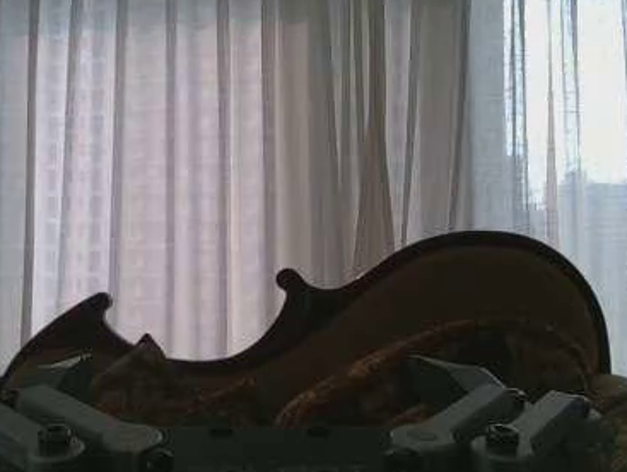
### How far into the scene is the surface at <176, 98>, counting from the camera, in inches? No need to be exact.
99 inches

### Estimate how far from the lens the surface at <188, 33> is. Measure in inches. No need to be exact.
100 inches

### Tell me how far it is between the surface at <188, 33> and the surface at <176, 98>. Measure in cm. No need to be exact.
26 centimeters

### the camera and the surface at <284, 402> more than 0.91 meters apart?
yes

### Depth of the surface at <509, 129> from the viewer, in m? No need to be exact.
2.48 meters

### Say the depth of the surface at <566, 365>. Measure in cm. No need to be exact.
155 centimeters

